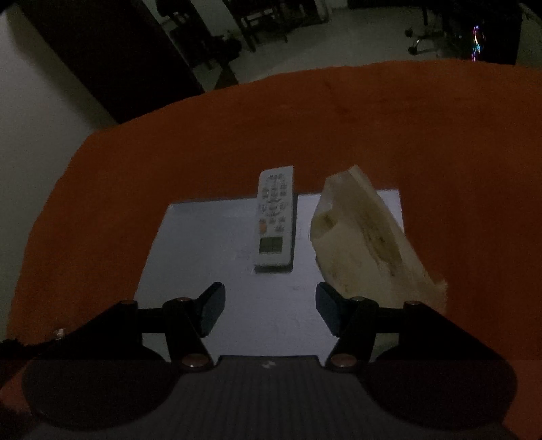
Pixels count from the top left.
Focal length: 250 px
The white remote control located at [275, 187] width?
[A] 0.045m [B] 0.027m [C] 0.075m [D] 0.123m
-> [A]
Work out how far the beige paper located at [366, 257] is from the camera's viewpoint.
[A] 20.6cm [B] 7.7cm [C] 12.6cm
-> [A]
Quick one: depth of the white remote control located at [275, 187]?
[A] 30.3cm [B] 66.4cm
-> [A]
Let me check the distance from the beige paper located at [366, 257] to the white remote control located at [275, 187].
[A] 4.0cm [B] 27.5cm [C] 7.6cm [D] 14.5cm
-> [D]
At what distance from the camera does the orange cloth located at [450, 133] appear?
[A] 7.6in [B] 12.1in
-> [B]
